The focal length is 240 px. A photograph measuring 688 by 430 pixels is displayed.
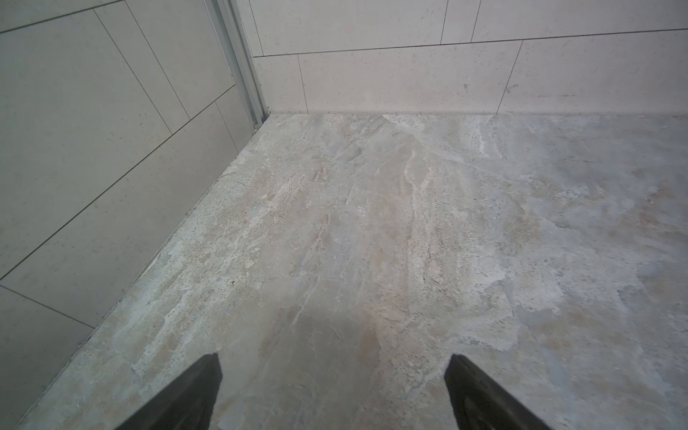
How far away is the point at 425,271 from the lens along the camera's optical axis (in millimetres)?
200

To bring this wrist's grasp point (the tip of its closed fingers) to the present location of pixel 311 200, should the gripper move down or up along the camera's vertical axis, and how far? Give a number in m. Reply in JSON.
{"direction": "up", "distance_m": 0.080}

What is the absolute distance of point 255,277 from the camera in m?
0.22

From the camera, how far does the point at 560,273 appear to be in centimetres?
18.5

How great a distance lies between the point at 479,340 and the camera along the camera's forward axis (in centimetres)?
16.3

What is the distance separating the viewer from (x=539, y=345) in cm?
15.7

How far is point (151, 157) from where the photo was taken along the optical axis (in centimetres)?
29.6

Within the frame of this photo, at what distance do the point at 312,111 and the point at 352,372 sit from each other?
0.41 metres

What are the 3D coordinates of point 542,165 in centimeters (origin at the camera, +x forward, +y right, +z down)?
(26.1, 22.9, -6.5)

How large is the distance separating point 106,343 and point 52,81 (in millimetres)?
219

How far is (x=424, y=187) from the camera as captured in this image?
10.30 inches

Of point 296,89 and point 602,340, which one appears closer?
point 602,340

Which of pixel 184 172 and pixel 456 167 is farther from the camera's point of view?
pixel 184 172

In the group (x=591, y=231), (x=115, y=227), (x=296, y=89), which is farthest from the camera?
(x=296, y=89)

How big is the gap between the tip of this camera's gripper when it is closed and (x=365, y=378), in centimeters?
7.8

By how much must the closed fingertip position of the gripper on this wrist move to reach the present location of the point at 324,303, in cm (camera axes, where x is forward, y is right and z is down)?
(9.9, -0.6, 0.5)

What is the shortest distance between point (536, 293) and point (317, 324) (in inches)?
6.48

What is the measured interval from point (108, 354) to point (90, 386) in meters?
0.02

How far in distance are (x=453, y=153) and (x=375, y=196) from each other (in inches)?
4.62

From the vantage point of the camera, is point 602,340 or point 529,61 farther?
point 529,61

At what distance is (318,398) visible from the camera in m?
0.15

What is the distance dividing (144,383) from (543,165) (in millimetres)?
410

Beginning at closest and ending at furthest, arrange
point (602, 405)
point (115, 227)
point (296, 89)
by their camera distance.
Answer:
point (602, 405) → point (115, 227) → point (296, 89)

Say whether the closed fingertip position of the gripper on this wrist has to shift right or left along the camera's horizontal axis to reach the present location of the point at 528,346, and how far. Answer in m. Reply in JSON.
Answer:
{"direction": "right", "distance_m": 0.130}

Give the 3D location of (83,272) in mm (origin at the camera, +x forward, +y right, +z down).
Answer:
(243, -252, 40)

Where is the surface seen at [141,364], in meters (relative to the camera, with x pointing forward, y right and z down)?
(0.181, -0.143, 0.095)

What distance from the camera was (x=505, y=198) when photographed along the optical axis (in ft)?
0.78
